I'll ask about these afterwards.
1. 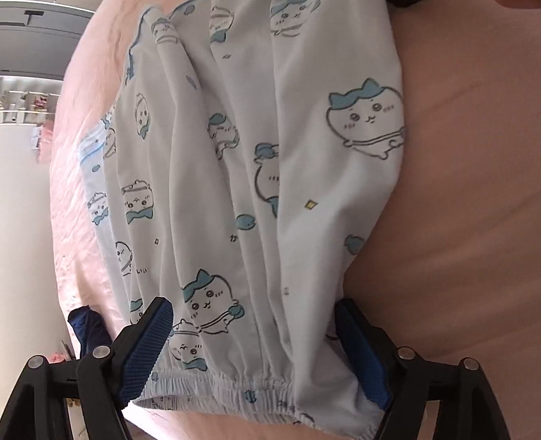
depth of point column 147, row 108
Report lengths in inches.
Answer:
6.2
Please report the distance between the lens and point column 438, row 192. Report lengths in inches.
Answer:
2.9
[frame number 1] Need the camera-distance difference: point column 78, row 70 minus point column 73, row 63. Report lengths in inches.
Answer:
-3.8
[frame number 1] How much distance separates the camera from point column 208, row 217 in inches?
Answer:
5.0
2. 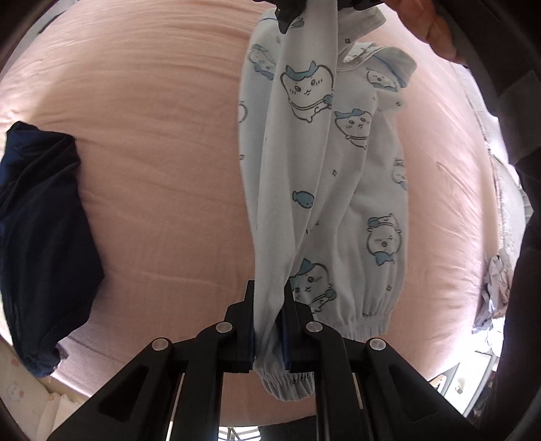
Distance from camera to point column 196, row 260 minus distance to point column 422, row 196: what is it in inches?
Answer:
-2.5
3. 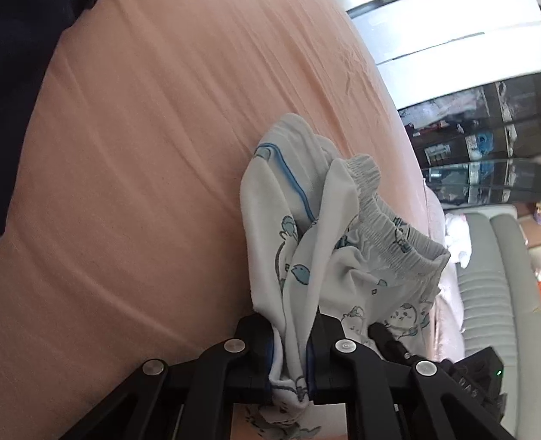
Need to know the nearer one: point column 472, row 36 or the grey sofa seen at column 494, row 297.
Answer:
grey sofa seen at column 494, row 297
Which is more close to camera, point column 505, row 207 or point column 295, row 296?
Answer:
point column 295, row 296
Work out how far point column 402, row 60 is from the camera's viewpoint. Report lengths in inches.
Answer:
53.6
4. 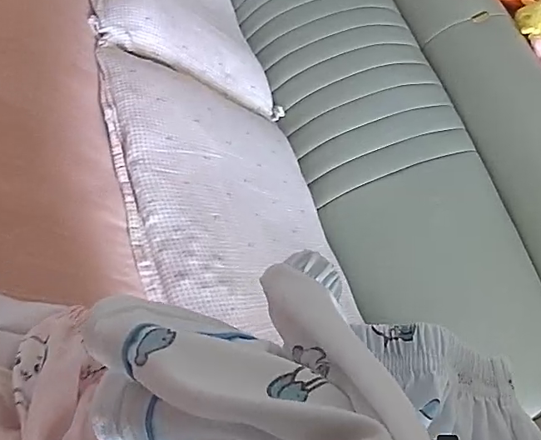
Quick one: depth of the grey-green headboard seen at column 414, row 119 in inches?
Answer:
31.9
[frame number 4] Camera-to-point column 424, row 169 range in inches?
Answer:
30.7
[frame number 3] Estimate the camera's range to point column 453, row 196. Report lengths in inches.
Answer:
73.0
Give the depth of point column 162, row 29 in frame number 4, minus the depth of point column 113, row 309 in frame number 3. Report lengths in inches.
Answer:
23.5
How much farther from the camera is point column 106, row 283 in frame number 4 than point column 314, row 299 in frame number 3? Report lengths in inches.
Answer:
12.9
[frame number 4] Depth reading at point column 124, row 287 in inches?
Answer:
17.6
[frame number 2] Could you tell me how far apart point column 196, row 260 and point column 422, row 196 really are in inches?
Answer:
11.0
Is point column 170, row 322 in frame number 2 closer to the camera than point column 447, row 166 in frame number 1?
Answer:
no
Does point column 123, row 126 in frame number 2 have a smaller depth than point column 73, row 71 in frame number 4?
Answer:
yes
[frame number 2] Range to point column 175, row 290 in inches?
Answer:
5.8
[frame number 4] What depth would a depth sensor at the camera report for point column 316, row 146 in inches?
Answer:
32.9
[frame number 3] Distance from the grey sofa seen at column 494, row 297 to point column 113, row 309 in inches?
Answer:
53.9
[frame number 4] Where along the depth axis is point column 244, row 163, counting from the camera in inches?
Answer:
26.6
